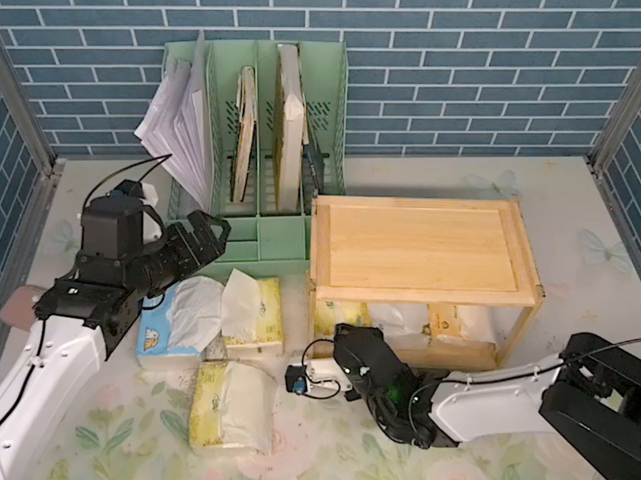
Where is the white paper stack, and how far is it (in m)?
(175, 125), 0.923 m
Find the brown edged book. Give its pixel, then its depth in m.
(248, 125), 1.011 m
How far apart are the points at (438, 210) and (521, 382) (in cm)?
35.9
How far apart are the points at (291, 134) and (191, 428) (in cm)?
48.3
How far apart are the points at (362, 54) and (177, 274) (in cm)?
56.5
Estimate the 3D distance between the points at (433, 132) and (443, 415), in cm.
71.6
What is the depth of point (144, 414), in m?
0.887
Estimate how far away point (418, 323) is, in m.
0.911
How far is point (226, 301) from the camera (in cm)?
93.6
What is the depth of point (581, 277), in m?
1.062
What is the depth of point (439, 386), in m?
0.680
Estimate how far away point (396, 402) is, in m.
0.709
